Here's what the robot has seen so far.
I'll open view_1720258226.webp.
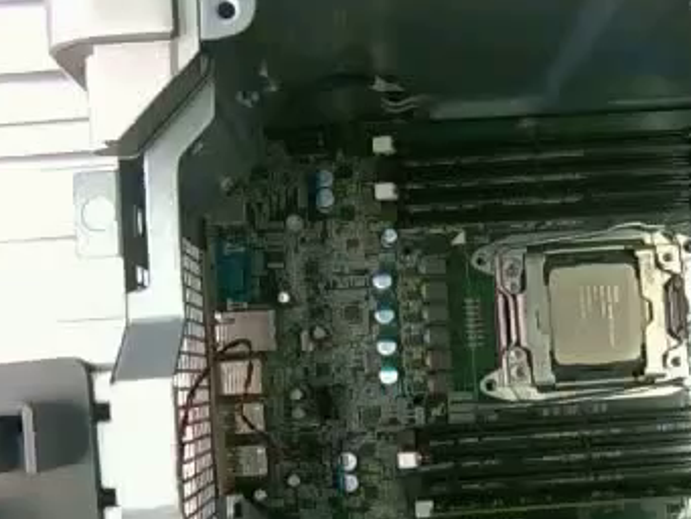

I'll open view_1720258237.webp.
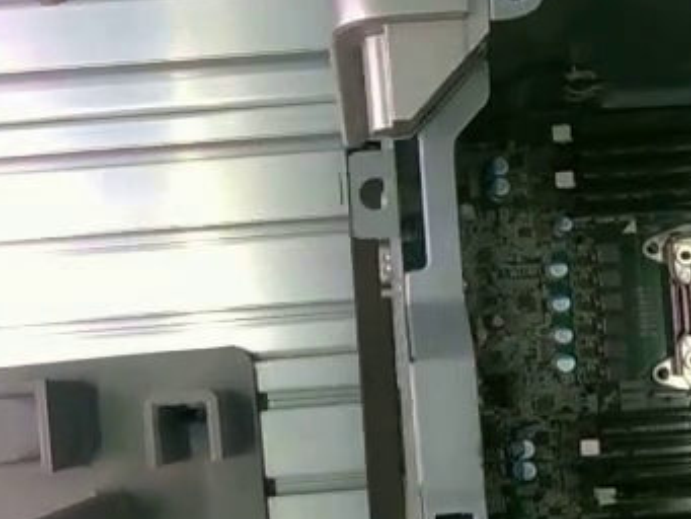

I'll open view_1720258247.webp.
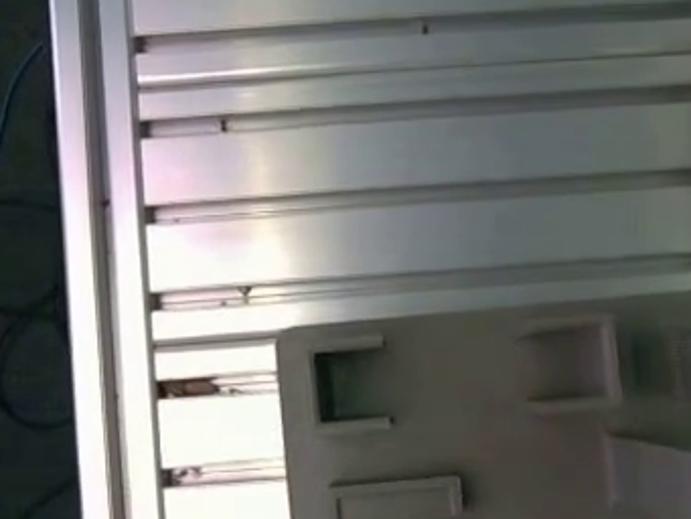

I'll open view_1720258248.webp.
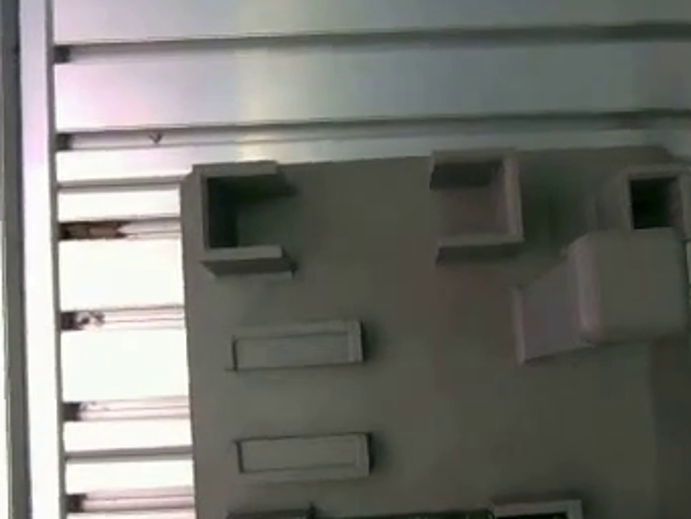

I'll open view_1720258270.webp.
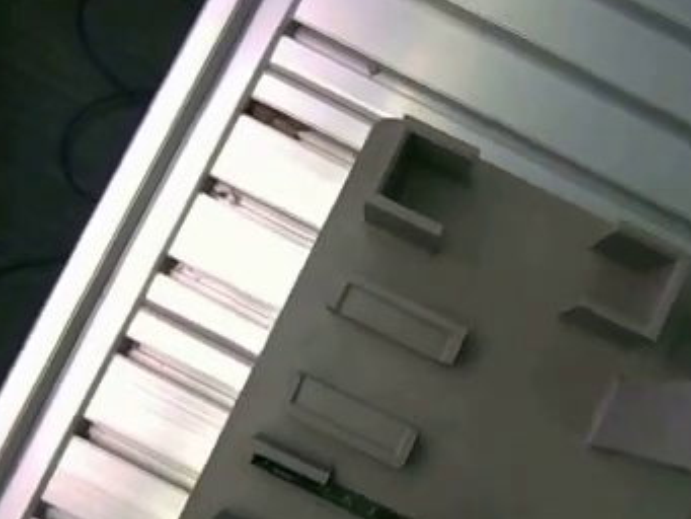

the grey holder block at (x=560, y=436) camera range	33.4 cm
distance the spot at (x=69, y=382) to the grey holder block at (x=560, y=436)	21.4 cm
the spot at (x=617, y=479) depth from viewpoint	33.1 cm
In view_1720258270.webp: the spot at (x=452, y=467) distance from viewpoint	33.3 cm
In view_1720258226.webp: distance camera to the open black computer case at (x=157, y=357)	21.1 cm
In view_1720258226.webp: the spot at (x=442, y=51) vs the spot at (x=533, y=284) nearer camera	the spot at (x=442, y=51)
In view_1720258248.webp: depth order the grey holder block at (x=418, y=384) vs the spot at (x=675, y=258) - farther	the grey holder block at (x=418, y=384)
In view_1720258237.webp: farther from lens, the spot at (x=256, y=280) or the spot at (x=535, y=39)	the spot at (x=256, y=280)
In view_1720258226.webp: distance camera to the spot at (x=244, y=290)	35.5 cm
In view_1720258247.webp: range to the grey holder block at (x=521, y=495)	34.1 cm
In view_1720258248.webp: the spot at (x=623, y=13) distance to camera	36.6 cm
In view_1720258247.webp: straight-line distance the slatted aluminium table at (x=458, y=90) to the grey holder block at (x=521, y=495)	18.7 cm
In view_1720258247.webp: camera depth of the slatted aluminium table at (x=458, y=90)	37.7 cm
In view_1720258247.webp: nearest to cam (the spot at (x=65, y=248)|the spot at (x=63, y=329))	the spot at (x=65, y=248)
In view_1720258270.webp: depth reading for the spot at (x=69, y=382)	35.3 cm
